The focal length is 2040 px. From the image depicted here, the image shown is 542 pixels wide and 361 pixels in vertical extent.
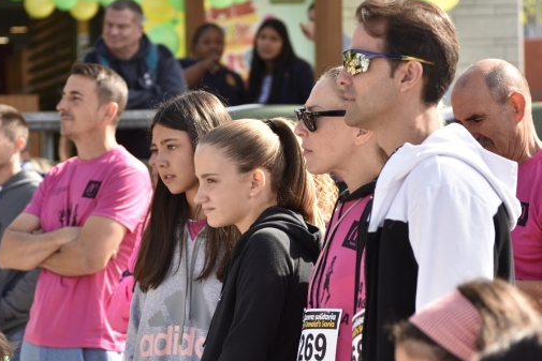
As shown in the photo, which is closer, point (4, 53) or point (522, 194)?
point (522, 194)

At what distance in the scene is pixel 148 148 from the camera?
13.9m

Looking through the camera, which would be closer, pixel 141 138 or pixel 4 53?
pixel 141 138

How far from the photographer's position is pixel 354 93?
5336 mm

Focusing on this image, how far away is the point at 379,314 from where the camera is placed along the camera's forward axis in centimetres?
474

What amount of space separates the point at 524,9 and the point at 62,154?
215ft

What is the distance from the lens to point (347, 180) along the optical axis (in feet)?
20.4

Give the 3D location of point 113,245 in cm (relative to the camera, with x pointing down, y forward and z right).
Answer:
(31, 977, -76)

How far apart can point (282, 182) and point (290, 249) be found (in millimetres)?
589

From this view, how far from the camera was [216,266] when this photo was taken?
7614 mm

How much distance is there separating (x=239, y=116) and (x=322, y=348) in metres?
6.74

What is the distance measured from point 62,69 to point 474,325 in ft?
78.4

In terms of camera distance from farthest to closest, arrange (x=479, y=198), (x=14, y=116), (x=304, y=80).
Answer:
(x=304, y=80) > (x=14, y=116) > (x=479, y=198)

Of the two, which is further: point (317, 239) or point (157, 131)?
point (157, 131)

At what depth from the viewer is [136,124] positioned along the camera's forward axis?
1347 centimetres

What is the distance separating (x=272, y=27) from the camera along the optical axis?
52.5ft

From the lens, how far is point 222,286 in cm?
716

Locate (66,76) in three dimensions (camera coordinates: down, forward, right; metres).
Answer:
(-1.37, 26.82, -2.69)

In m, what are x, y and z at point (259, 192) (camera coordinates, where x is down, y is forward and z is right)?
(0.04, 6.99, -0.04)

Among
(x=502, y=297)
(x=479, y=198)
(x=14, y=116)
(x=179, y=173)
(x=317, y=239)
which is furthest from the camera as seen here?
(x=14, y=116)

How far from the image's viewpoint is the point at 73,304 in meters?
9.90

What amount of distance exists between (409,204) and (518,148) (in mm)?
2463
